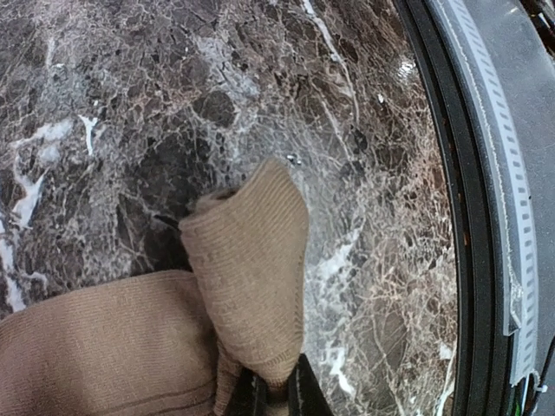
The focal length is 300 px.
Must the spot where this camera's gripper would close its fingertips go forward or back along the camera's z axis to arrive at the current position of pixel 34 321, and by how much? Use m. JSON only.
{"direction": "back", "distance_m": 0.017}

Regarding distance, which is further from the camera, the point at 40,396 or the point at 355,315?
the point at 355,315

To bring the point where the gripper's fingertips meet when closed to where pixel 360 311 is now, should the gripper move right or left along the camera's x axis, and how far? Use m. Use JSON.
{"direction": "right", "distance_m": 0.036}

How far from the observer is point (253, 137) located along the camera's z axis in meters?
0.12

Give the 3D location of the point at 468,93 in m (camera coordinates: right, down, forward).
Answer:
(0.151, -0.088, 0.180)

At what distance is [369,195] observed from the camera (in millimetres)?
130

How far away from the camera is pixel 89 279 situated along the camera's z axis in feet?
0.29

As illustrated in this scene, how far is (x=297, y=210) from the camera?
9.2 centimetres

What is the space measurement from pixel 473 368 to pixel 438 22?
0.26 metres

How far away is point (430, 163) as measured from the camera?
0.15 meters

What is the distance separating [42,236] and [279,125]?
10.2 cm

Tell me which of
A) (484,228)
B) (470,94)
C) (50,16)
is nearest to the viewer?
(50,16)

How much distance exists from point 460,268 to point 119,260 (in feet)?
0.56

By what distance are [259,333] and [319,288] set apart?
4.5cm

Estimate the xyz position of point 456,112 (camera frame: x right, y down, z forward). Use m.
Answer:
(0.127, -0.066, 0.169)

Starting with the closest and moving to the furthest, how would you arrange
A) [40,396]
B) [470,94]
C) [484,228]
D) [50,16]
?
[40,396], [50,16], [484,228], [470,94]

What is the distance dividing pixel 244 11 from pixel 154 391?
17.0 centimetres

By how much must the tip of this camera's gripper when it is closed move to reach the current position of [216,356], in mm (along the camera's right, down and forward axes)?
(-22, -2, 4)

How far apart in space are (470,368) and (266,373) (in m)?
0.15

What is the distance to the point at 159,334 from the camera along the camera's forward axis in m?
0.09

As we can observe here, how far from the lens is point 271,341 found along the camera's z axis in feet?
0.25

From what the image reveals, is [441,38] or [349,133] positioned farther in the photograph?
[441,38]

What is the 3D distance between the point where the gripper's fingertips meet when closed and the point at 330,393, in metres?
0.04

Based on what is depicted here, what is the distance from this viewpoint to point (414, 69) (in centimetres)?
16.1

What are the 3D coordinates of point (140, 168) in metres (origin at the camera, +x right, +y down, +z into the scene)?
(-0.047, -0.015, 0.100)

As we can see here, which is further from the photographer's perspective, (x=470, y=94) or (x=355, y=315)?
(x=470, y=94)

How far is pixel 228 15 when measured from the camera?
4.84 inches
